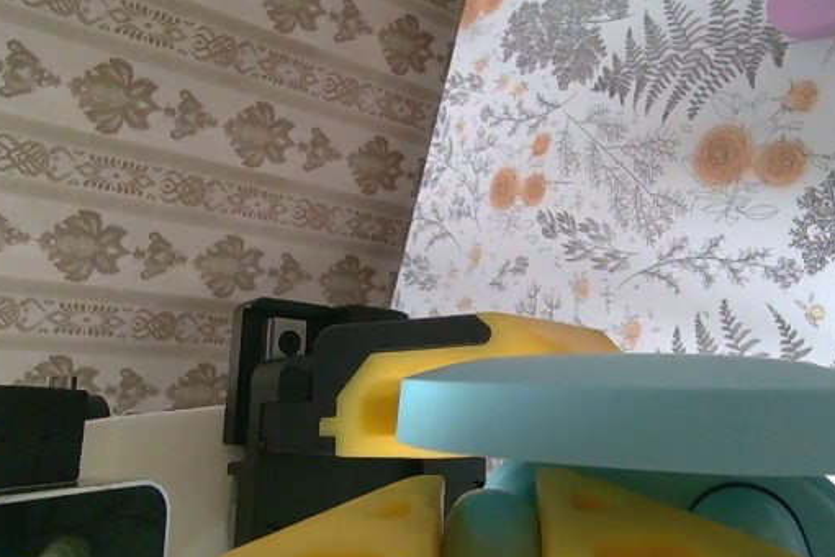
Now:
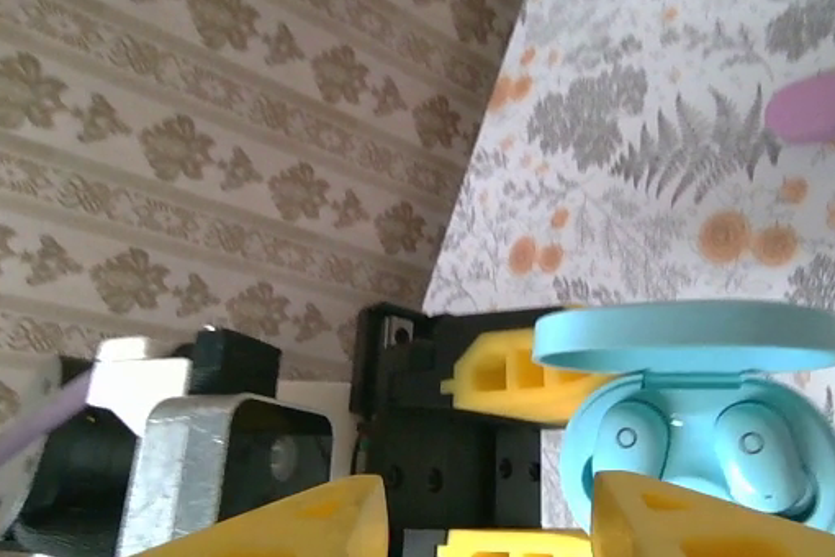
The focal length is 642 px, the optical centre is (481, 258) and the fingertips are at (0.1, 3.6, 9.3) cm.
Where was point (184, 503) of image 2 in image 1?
out of view
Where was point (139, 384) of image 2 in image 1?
out of view
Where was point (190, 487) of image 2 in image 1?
out of view
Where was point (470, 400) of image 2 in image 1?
[357, 446]
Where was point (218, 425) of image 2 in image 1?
out of view
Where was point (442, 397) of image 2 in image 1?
[322, 441]
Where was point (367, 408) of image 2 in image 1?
[244, 441]
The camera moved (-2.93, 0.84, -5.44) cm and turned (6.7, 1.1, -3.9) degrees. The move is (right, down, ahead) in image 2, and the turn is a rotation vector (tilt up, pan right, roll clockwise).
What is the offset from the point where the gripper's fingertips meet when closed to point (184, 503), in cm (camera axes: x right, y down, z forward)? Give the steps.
Same point in image 1: out of view, so can't triangulate
Depth ≈ 12.3 cm
Right of the camera ≈ -5.8 cm
Down from the camera ≈ 4.8 cm
Offset = (right, down, depth) − fingertips = (-5.8, 4.8, 12.3) − (0.1, 3.6, 9.3) = (-5.9, 1.2, 3.0) cm
Between the fingers? no
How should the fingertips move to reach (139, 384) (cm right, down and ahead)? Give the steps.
Same point in image 1: out of view, so can't triangulate
Depth ≈ 14.9 cm
Right of the camera = (x − centre x) × depth / focal length = (139 − 481) × 14.9 / 642 = -7.9 cm
Down from the camera = (y − centre y) × depth / focal length = (384 − 258) × 14.9 / 642 = 2.9 cm
Offset = (right, down, depth) − fingertips = (-7.9, 2.9, 14.9) − (0.1, 3.6, 9.3) = (-8.0, -0.7, 5.6) cm
Between the fingers? no
